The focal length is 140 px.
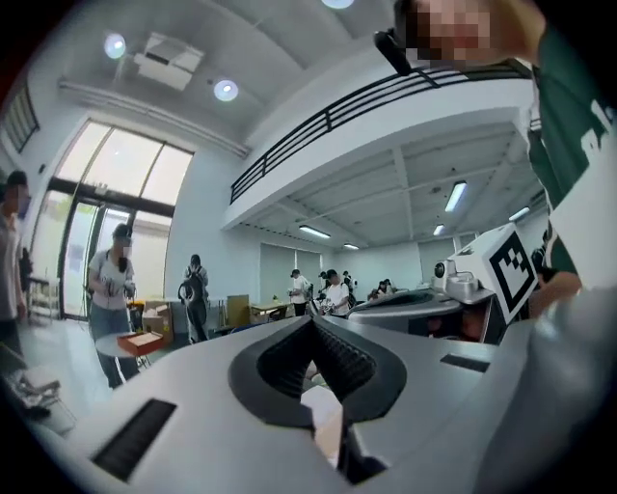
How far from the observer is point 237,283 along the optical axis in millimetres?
3345

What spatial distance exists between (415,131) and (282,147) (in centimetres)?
210.6

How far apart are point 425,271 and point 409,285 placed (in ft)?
2.897

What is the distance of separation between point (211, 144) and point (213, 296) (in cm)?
391.4

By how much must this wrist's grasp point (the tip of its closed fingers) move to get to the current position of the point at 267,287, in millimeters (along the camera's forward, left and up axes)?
(3884, 1215, -1102)

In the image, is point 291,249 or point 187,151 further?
point 291,249

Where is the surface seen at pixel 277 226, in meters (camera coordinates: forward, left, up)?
(3.901, 0.891, 0.562)

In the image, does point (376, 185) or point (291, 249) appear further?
point (291, 249)

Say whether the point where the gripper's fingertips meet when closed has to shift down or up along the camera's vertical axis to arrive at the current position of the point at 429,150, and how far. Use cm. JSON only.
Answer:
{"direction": "up", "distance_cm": 125.9}

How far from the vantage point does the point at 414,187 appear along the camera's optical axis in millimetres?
1824

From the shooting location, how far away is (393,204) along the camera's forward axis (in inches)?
106.84

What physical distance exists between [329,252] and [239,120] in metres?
5.901

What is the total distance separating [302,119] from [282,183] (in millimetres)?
1652

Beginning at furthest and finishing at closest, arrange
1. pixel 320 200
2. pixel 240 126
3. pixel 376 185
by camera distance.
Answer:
pixel 240 126 > pixel 320 200 > pixel 376 185

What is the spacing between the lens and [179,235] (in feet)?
8.218

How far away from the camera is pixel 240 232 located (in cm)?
360.3

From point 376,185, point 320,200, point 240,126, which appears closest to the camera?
point 376,185

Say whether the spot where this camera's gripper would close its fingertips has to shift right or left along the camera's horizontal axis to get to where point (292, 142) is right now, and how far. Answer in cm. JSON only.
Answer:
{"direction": "left", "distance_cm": 31.2}

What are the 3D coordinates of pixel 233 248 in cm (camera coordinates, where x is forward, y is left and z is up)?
(340.5, 190.3, -4.3)

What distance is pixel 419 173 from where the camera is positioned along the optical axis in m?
1.744

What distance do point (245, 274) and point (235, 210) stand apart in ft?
5.461

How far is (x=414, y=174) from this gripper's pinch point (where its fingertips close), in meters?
2.566

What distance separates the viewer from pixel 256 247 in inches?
154.29

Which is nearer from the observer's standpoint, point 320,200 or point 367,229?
point 320,200

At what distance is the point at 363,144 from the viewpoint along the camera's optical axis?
3.799ft

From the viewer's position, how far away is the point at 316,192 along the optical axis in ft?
7.792

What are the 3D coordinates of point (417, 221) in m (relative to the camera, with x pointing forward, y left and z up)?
(3.548, -3.068, 0.720)
